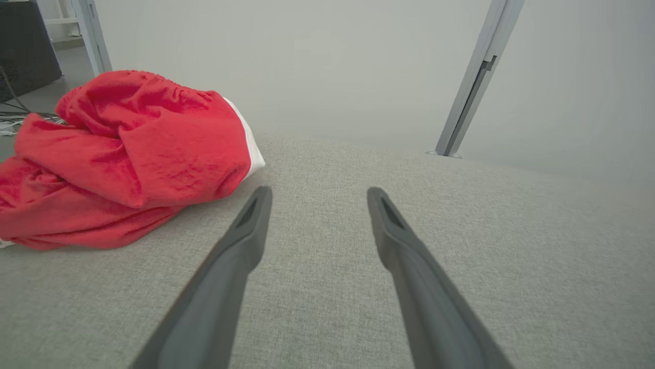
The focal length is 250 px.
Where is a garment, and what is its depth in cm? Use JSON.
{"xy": [123, 153], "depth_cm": 19.2}
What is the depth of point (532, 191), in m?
0.33
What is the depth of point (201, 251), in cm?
20.5
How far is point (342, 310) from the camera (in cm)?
17.5
